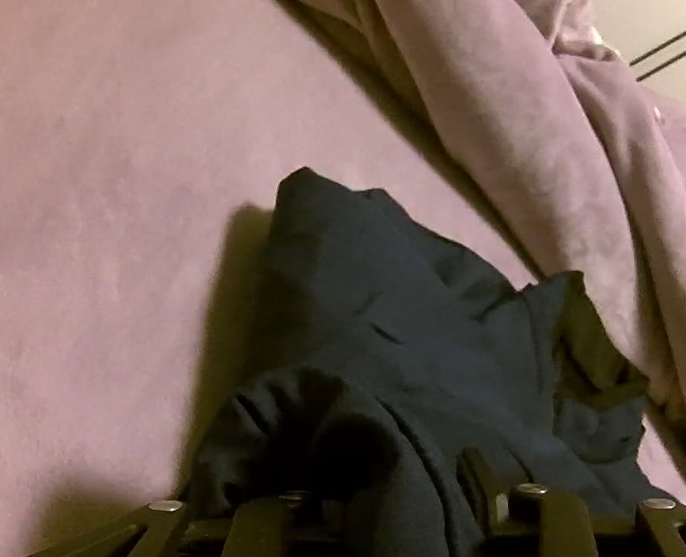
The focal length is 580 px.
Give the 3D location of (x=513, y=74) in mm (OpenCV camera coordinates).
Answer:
(136, -171, 445)

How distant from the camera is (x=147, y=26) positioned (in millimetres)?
325

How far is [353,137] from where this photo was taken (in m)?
0.422

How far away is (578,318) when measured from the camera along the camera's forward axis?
458mm

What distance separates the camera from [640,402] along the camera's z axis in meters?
0.471

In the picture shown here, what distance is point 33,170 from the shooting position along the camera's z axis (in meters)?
0.229

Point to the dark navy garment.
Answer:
[402, 309]

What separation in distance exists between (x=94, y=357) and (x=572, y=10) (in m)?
0.591

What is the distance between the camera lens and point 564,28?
55.6 cm

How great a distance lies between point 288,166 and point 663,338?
1.466 ft

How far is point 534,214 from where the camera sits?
0.494 meters

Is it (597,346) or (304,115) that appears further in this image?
(597,346)

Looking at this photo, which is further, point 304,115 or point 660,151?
point 660,151

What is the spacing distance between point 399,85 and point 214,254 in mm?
273

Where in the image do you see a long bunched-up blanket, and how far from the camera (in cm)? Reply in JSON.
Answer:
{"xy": [543, 122], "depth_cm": 46.1}

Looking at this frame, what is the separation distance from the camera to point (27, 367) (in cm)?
19.1

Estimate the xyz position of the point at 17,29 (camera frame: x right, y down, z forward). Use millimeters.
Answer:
(-175, -134, 253)

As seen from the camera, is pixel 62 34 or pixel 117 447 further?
pixel 62 34

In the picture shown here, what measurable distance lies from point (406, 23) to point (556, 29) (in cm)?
19.9
